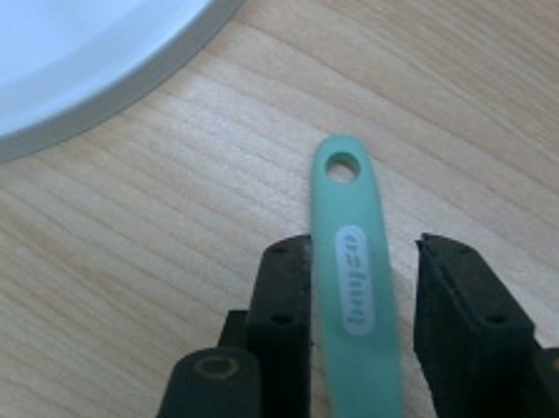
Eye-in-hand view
Give me the range from the camera to pixel (x=41, y=414). Use inches. 5.0 inches
Depth-wise, which is further back, pixel (x=249, y=401) or pixel (x=141, y=314)? pixel (x=141, y=314)
How far does pixel (x=337, y=381) lie from the point of view of this shot? Use inches. 4.7 inches
Pixel (x=334, y=359) is how far from the camera? Use inches. 4.7 inches
How far from pixel (x=337, y=381) is pixel (x=73, y=359)? Use inches. 2.4 inches
